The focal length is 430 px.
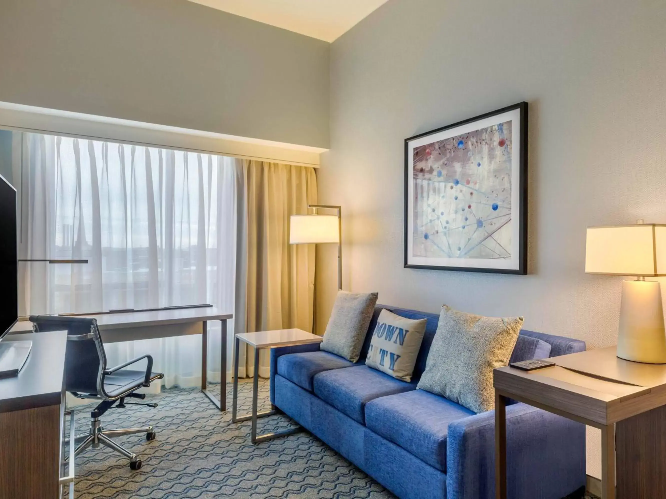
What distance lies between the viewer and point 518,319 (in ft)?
6.88

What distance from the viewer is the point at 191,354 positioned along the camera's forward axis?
155 inches

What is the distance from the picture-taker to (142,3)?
11.1 ft

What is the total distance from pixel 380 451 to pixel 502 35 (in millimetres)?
2462

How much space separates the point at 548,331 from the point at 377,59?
8.33 feet

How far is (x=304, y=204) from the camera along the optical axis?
444 centimetres

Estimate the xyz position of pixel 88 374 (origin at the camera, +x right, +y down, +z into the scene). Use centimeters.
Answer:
(-135, 69, 236)

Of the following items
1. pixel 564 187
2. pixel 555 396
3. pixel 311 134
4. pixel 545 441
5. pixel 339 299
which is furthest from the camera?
pixel 311 134

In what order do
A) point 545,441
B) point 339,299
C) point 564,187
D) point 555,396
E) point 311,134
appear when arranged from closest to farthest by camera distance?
1. point 555,396
2. point 545,441
3. point 564,187
4. point 339,299
5. point 311,134

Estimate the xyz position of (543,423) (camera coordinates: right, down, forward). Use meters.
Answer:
(0.92, 0.77, 1.92)

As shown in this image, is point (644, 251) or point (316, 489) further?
point (316, 489)

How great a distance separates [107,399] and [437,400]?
6.08 ft

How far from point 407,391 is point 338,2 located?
3.09 metres

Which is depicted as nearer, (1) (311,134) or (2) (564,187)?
(2) (564,187)

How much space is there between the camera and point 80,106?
10.3 feet

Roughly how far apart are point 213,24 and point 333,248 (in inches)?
89.1

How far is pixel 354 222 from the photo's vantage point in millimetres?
3965

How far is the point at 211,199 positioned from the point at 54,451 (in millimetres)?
3080

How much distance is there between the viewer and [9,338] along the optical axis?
2072 mm

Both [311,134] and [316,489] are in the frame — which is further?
[311,134]

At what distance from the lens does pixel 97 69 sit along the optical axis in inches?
126

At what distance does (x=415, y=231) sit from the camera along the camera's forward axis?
3.23 m

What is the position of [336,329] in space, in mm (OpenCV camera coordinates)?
(24, 589, 3181)
